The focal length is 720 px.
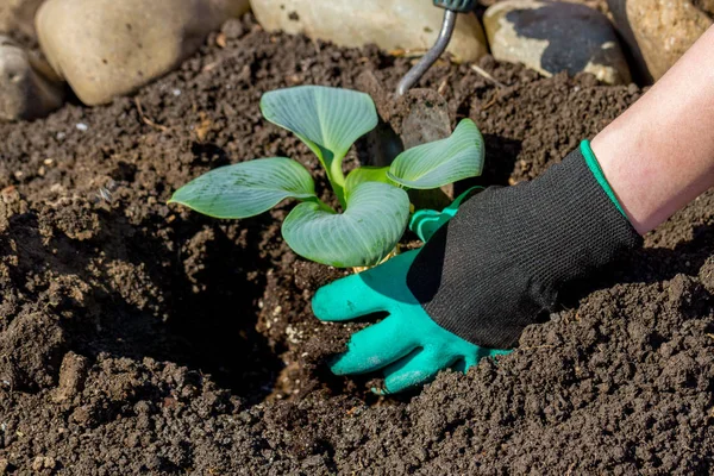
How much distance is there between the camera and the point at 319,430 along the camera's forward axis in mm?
1439

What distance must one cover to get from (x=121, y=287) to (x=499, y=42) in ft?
4.25

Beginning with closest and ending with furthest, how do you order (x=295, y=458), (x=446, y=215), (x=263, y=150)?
(x=295, y=458), (x=446, y=215), (x=263, y=150)

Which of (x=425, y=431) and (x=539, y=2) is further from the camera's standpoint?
(x=539, y=2)

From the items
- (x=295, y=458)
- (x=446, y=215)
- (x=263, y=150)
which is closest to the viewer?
(x=295, y=458)

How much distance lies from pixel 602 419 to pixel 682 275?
1.17 ft

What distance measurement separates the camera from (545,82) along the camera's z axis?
6.41 feet

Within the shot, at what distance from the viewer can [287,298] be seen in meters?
1.84

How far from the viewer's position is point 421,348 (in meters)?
1.62

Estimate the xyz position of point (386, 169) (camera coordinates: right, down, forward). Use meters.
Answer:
(0.07, -0.16, 1.66)

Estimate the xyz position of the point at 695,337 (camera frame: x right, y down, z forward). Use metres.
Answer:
(0.65, 0.19, 1.38)

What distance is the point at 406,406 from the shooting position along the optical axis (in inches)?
57.4

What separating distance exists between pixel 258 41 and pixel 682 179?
139 cm

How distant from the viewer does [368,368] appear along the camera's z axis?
63.0 inches

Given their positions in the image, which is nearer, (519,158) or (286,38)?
(519,158)

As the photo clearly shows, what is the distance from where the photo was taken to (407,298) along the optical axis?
1.55 m

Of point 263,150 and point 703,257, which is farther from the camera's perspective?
point 263,150

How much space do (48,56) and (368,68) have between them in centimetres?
104

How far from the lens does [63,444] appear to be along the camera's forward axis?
4.33ft

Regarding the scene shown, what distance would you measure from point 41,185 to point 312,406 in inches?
41.4

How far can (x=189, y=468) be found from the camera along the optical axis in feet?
4.31

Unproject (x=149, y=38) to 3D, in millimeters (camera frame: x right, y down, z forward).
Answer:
(-633, -608, 2186)

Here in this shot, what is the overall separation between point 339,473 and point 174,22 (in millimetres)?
1507
